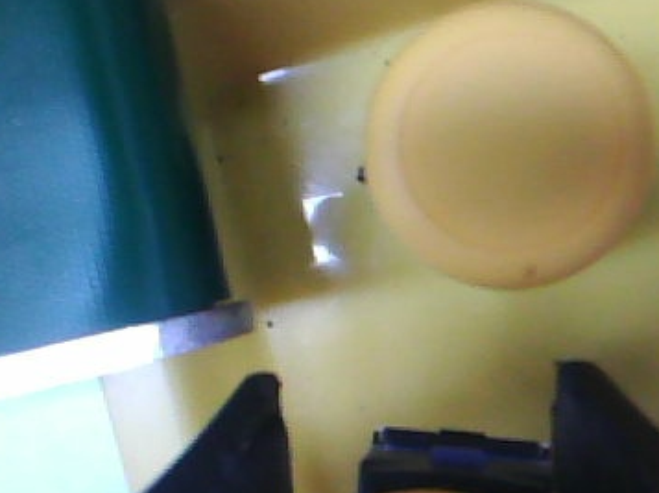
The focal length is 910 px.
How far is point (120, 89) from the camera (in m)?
0.126
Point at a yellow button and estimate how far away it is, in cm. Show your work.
Pixel: (512, 139)
Edge pixels: (510, 2), (510, 287)
Size in pixels = 287 - 2 = 285 px
True size ≈ 3.7 cm
Depth = focal length · true size / size in pixels = 910 · 3.7 / 285 = 11.8 cm
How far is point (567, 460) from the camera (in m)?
0.105
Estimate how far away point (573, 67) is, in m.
0.118
